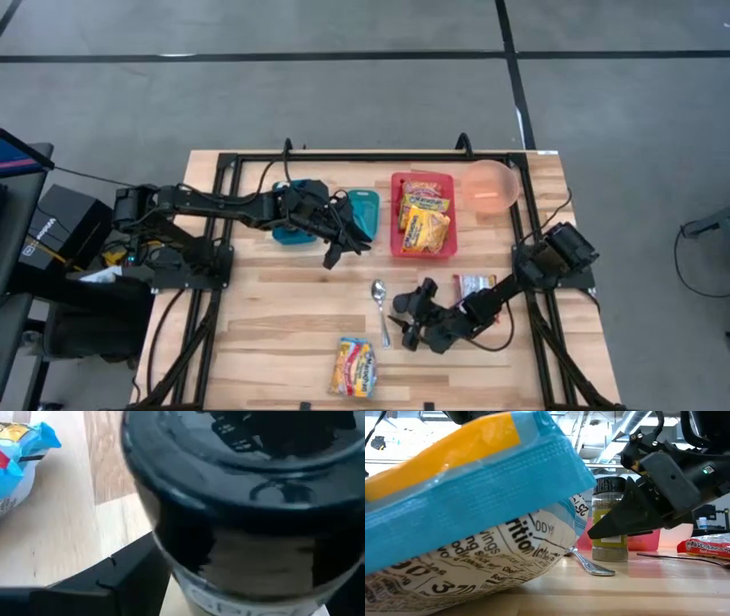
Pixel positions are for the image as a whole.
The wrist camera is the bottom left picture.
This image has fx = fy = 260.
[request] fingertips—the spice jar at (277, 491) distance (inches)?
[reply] 2.6
